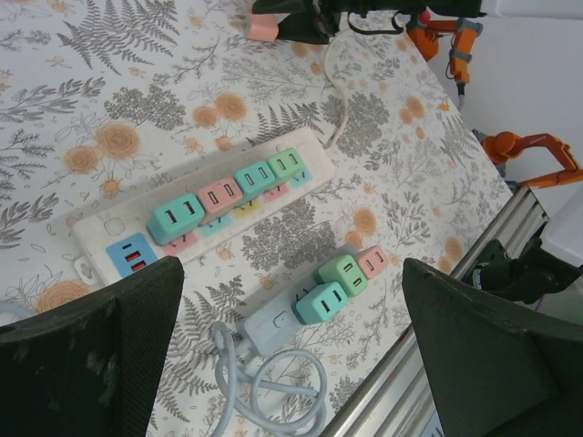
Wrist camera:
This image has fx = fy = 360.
Suppose you stand behind the camera facing the same way. Which shoulder, right or left, is the white power strip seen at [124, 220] closer to?
Answer:
Left
Which side of the pink plug seen at [371, 259], left or right, should a spoon go if it must sit between the pink plug seen at [371, 259] and the white power strip in the picture?
Answer:
Left
